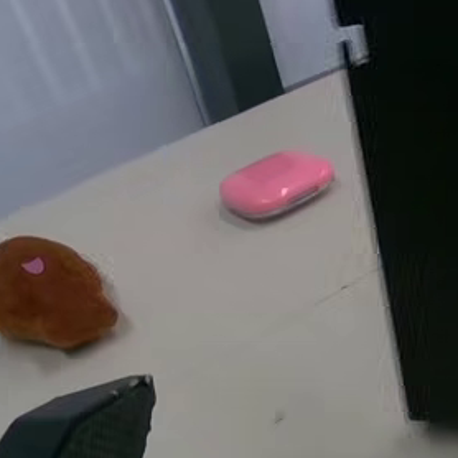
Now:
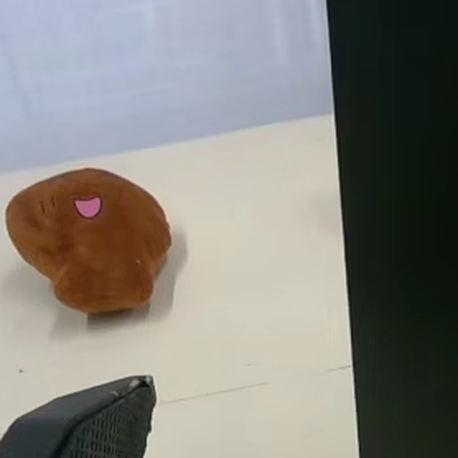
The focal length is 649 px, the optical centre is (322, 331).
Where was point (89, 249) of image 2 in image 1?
[54, 297]
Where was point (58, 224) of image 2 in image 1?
[14, 286]
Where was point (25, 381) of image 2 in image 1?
hidden
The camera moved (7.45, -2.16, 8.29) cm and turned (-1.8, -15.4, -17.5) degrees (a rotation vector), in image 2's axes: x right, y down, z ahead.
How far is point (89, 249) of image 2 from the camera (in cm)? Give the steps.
Match in image 1: (54, 297)
Lens distortion: small
Without the rotation = (54, 297) rotated by (1.8, 15.4, 17.5) degrees = (262, 231)
Parallax in x = 262 − 89 = 173 px
Pixels from centre = 262 − 322 = -60 px
Depth = (focal length × move right − pixels from centre × move ahead) ÷ parallax = (649 × 7.45 − (-60) × 8.29) ÷ 173 = (4835.05 − (-497.4)) ÷ 173 = 5332.45 ÷ 173 = 30.8 cm
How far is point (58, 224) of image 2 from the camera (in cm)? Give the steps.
Match in image 1: (14, 286)
Lens distortion: small
Without the rotation = (14, 286) rotated by (1.8, 15.4, 17.5) degrees = (232, 211)
Parallax in x = 232 − 58 = 174 px
Pixels from centre = 232 − 322 = -90 px
Depth = (focal length × move right − pixels from centre × move ahead) ÷ parallax = (649 × 7.45 − (-90) × 8.29) ÷ 174 = (4835.05 − (-746.1)) ÷ 174 = 5581.15 ÷ 174 = 32.1 cm
